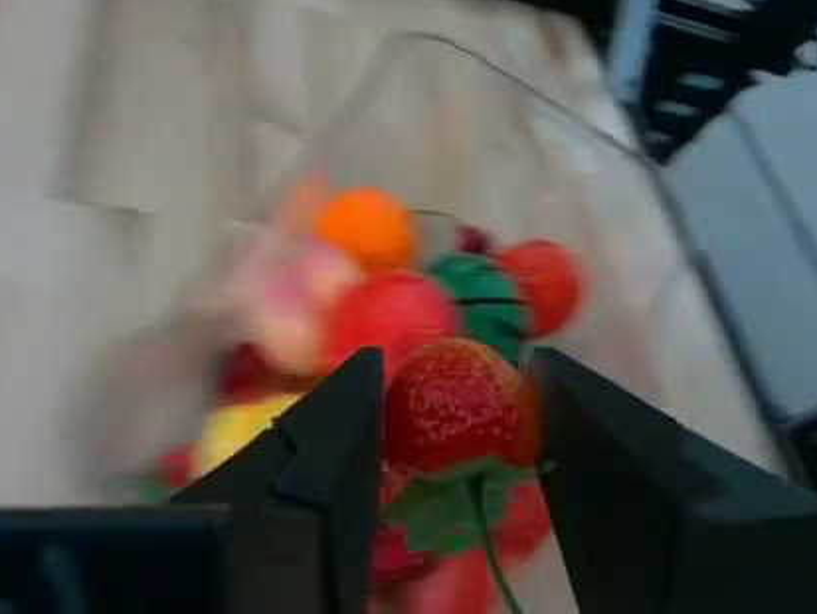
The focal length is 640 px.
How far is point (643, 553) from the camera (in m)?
0.064
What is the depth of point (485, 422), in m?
0.094
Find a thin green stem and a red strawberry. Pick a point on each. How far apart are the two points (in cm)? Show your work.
Thin green stem: pixel (477, 478), depth ≈ 9.9 cm
Red strawberry: pixel (459, 416), depth ≈ 9.4 cm
Difference across the image ≈ 1.1 cm
Depth difference = 9.9 - 9.4 = 0.5 cm
Straight-line distance = sqrt(difference across the image^2 + depth difference^2) = sqrt(1.1^2 + 0.5^2) = 1.2 cm
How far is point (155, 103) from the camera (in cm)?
36.0
